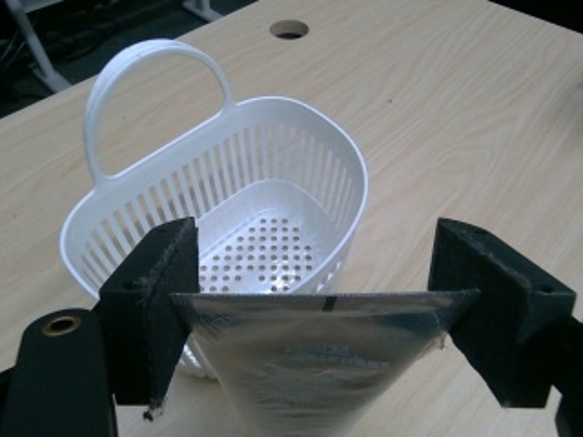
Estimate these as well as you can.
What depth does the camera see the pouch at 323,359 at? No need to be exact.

76 mm

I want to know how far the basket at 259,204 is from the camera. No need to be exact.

308 mm

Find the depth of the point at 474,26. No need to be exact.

510 mm

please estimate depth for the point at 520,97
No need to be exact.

423 mm

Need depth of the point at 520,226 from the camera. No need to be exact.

320 mm

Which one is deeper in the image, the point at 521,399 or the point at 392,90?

The point at 392,90

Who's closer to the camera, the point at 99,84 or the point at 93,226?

The point at 99,84

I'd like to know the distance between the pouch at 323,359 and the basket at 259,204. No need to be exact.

238 mm

